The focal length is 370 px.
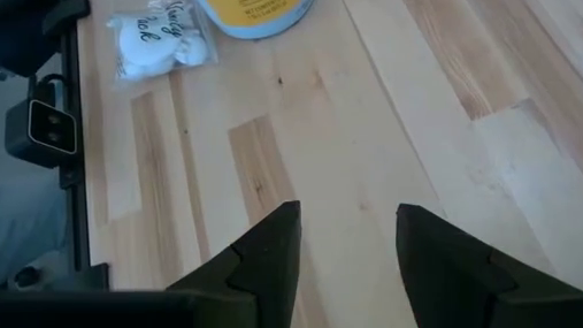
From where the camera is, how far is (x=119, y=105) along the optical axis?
365 millimetres

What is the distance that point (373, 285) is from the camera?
9.61 inches

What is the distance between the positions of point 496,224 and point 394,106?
0.354 feet

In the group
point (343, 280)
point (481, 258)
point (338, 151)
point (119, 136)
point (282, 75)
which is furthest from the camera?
point (119, 136)

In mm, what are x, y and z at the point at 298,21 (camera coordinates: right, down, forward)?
(6, -128, 331)

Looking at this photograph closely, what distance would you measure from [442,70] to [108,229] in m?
0.299

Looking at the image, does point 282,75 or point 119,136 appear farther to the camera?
point 119,136

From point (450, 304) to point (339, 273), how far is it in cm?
18.7

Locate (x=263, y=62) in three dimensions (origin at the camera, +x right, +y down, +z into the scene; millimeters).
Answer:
(-24, -89, 329)

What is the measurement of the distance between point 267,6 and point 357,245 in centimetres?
20.0

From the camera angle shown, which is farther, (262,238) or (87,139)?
(87,139)

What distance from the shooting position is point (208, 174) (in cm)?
31.0

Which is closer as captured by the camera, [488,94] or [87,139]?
[488,94]

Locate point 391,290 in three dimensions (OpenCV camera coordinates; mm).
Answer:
(65, 81, 240)

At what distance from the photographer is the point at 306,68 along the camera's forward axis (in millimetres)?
313

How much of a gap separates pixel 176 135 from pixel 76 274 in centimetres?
13.5

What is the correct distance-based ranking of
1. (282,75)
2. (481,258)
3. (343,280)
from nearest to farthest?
(481,258), (343,280), (282,75)

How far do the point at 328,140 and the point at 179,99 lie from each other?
14.8 centimetres

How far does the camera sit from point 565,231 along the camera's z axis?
0.716 feet

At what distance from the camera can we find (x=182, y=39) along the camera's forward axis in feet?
1.109

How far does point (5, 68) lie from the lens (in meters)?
1.058

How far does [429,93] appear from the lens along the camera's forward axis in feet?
0.893

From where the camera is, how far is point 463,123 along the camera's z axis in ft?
0.844
